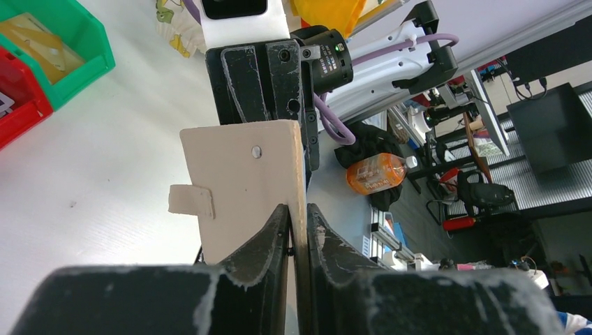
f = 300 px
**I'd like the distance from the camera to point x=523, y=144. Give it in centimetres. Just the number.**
371.2

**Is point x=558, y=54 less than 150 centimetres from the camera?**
yes

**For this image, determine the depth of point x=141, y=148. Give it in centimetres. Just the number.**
47.6

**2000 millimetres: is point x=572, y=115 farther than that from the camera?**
yes

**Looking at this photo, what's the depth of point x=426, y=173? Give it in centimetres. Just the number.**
368.8

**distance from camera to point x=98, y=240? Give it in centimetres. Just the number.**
39.6

